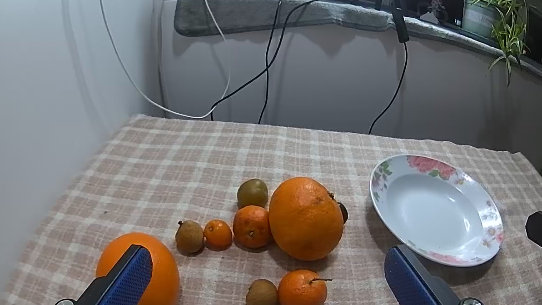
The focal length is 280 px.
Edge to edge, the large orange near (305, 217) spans 5.8 cm.
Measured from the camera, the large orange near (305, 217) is 21.1 cm away.
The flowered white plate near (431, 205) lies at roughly 30.0 cm from the camera.
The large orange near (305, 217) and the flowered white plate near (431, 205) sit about 19.4 cm from each other.
